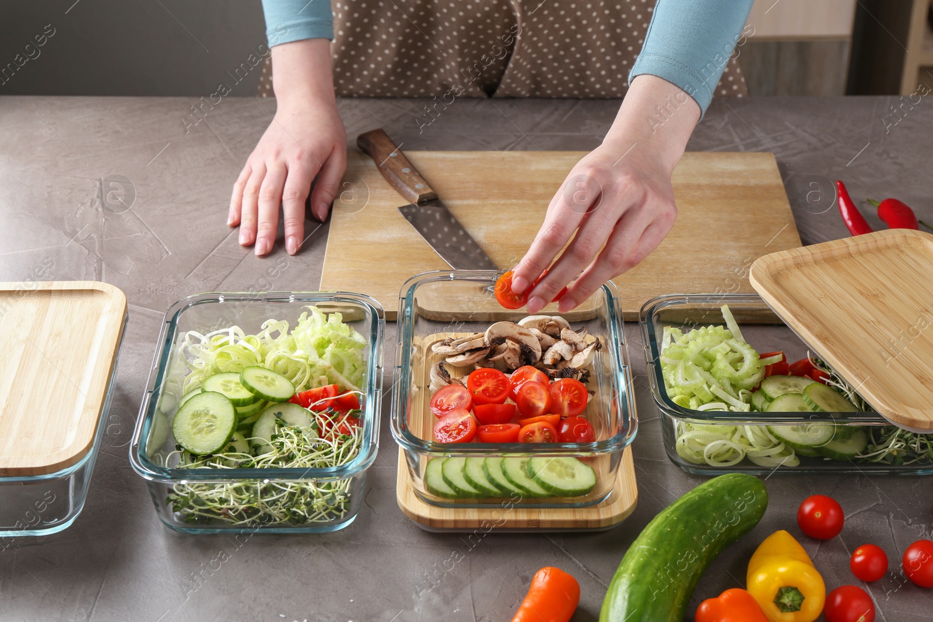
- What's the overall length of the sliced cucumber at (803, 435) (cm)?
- 4.1 centimeters
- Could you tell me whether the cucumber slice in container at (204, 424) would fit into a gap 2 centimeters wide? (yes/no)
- No
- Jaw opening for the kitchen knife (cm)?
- 3.5 centimeters
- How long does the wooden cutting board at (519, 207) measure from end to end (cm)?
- 40.4 centimeters
